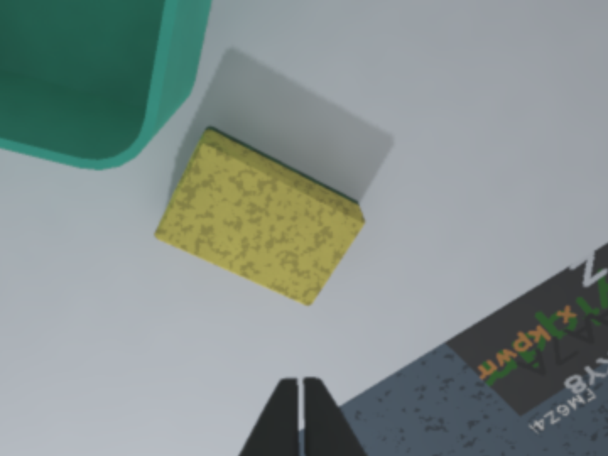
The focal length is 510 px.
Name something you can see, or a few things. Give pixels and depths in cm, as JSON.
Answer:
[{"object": "sponge", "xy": [259, 218], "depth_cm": 23.4}, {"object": "bin", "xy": [38, 22], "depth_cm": 21.4}]

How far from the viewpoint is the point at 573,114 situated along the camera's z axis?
0.803ft

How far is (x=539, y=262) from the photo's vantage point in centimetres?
27.9

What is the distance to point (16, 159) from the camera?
0.794 feet

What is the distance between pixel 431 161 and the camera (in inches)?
9.91

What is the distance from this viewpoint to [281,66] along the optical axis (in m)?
0.229

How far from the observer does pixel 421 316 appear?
0.291m

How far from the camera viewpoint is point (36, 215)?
0.255 m

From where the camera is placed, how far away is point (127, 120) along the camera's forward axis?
208mm
